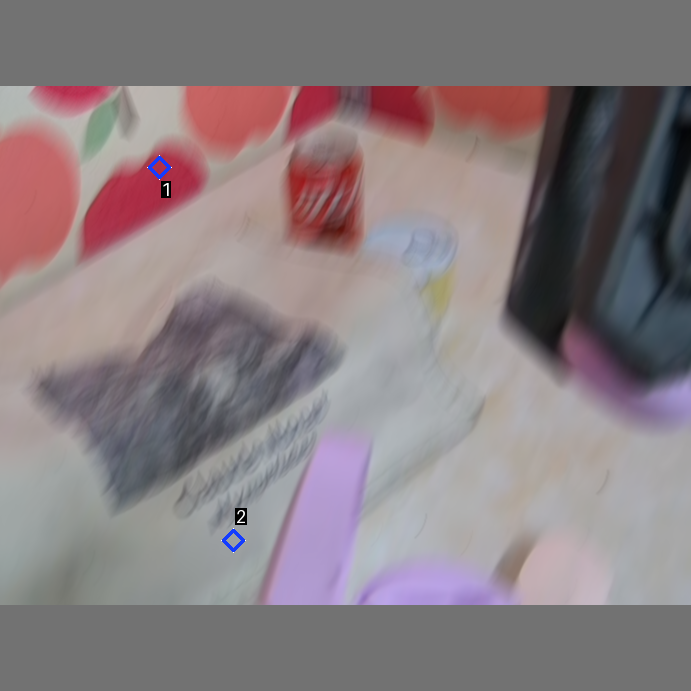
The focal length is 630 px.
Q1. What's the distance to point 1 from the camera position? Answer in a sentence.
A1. The distance from the camera to point 1 is 27.2 inches.

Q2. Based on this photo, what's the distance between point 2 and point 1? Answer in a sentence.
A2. Between point 2 and point 1, the distance is 18.5 inches.

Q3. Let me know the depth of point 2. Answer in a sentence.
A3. The camera is separated from point 2 by 14.1 inches.

